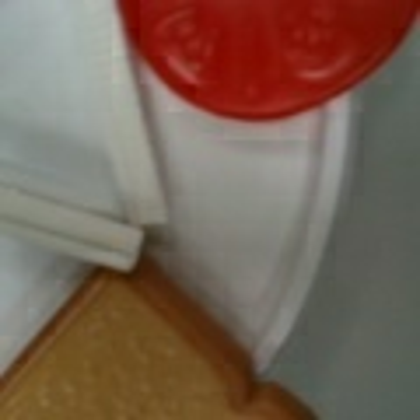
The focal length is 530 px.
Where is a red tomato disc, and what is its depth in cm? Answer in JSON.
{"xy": [239, 57], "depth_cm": 12.4}
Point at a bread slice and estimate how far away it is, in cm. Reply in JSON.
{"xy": [127, 348], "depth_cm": 14.4}
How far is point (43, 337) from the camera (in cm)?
14.9
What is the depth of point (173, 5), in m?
0.122
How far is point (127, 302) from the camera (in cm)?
14.1
